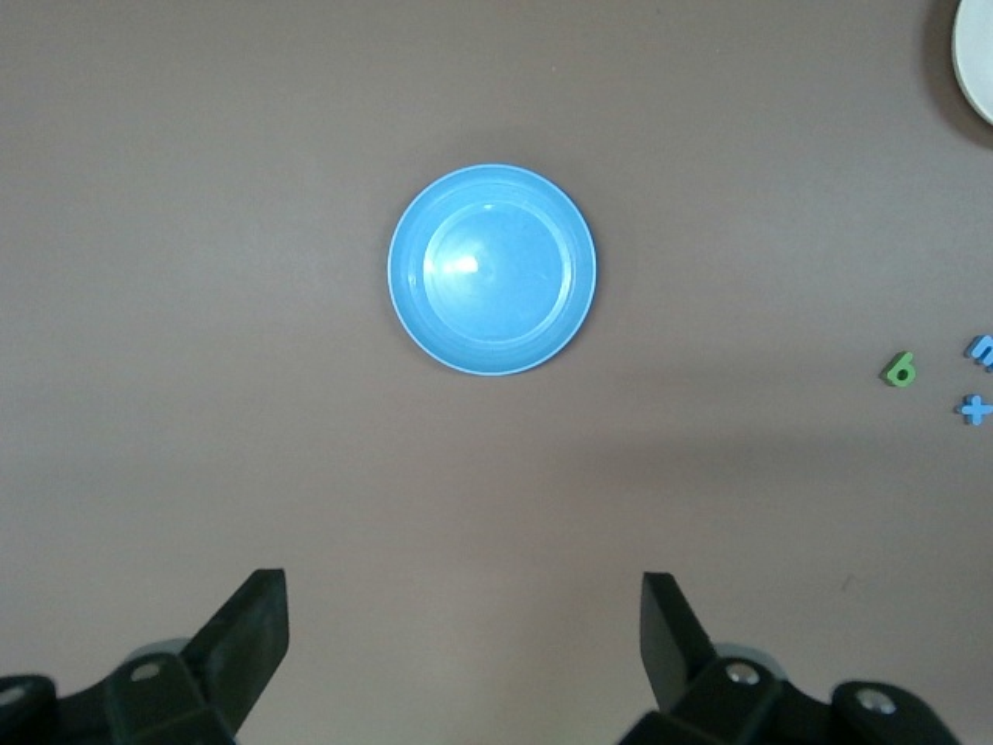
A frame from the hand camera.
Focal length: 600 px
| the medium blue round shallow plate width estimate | 20.2 cm |
